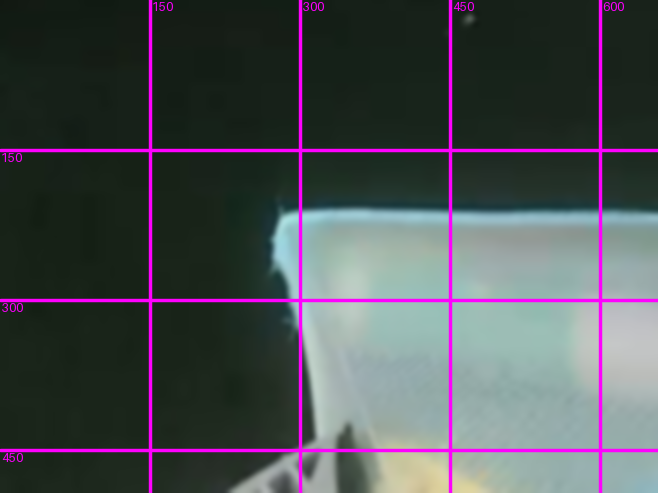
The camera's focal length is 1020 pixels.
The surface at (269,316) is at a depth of 292mm.
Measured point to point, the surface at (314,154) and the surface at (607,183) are 87mm apart.
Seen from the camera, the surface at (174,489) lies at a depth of 277mm.
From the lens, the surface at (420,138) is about 307mm away.
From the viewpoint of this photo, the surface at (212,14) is 332mm away.
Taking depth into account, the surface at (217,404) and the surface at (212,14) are 125mm apart.
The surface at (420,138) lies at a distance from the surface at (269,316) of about 70mm.
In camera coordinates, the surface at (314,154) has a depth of 309mm.
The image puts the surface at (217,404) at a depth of 284mm.
